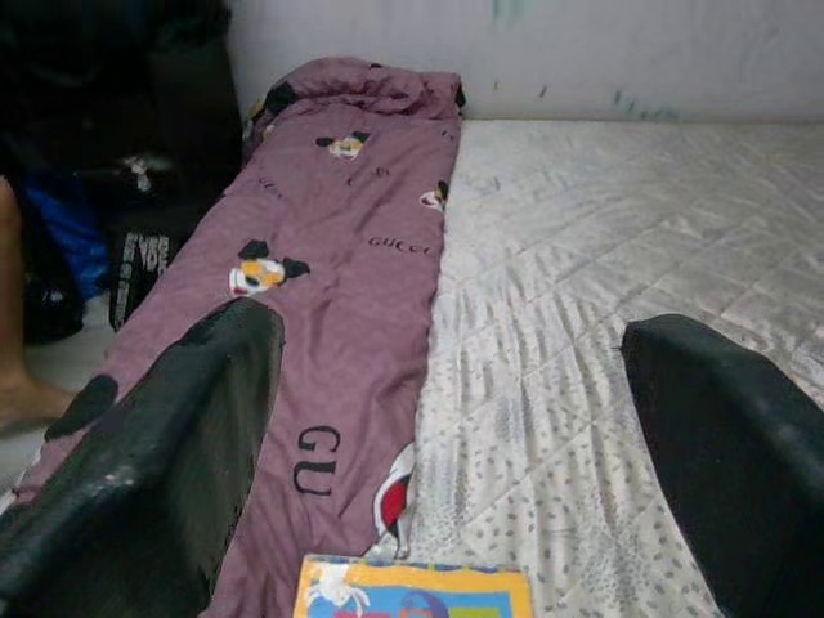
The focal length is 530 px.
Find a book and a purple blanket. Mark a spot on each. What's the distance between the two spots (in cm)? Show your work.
Book: pixel (336, 586), depth ≈ 41.4 cm
Purple blanket: pixel (325, 231), depth ≈ 85.1 cm
Difference across the image ≈ 35.1 cm
Depth difference = 85.1 - 41.4 = 43.7 cm
Total distance = sqrt(difference across the image^2 + depth difference^2) = sqrt(35.1^2 + 43.7^2) = 56.1 cm
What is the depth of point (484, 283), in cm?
76.6
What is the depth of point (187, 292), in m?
0.746
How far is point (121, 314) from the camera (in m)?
1.126
